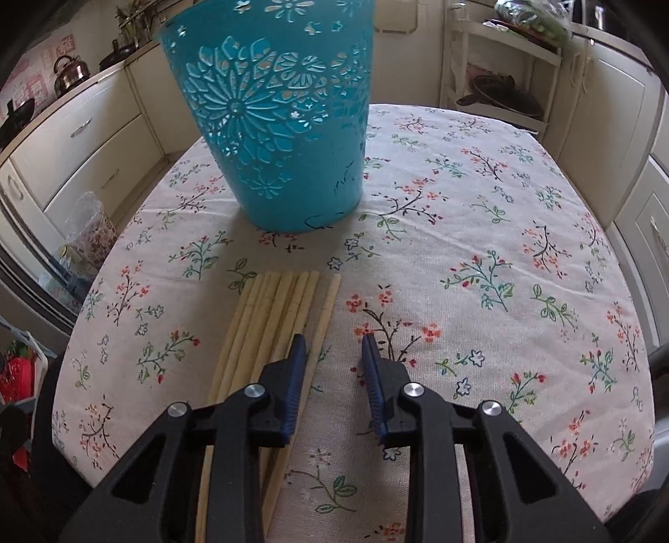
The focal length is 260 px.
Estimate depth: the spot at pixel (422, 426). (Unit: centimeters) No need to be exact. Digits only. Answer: 6
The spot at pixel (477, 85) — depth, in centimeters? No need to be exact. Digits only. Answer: 60
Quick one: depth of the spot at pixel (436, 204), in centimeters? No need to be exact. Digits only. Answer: 19
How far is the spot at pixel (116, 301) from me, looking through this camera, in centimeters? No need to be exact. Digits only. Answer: 16
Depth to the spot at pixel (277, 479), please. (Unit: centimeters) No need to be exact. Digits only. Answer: 9
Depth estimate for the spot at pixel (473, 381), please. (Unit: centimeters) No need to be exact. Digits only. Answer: 11
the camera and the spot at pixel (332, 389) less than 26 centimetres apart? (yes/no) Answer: yes
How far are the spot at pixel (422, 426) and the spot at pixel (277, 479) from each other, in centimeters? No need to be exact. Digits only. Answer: 8
